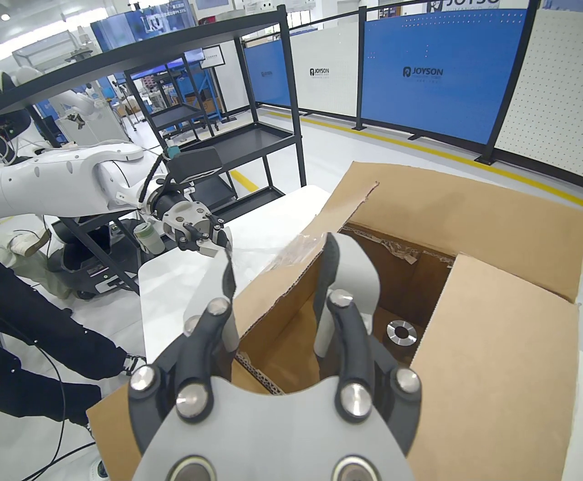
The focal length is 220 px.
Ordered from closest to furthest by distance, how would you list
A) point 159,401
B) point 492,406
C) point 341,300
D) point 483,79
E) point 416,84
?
1. point 159,401
2. point 341,300
3. point 492,406
4. point 483,79
5. point 416,84

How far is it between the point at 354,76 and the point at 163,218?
295.5cm

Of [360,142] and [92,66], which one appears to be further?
[360,142]

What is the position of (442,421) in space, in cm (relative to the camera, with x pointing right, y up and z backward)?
(11.5, -12.9, -15.0)

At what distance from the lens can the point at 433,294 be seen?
11.75 inches

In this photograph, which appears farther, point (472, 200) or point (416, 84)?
point (416, 84)

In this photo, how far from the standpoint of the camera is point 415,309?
339 millimetres

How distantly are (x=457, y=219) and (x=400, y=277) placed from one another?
0.11 meters

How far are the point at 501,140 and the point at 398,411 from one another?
251.3cm

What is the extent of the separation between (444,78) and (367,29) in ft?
3.07

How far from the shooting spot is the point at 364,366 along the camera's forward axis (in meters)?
0.06

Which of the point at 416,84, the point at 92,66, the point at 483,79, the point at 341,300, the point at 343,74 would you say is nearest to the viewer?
the point at 341,300

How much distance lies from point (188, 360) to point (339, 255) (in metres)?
0.07

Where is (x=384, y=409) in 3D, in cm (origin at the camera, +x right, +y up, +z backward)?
(2.9, -4.8, -6.1)

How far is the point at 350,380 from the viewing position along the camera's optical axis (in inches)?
2.38

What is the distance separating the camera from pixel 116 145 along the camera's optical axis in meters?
0.35

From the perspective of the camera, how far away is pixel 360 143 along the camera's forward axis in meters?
2.40

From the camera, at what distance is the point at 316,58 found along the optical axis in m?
2.63

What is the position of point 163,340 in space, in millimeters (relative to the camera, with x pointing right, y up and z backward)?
(-232, -191, -422)

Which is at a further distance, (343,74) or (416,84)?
(343,74)

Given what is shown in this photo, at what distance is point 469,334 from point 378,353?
184mm

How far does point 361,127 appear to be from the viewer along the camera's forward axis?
2.67 metres

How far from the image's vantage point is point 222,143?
0.88 m
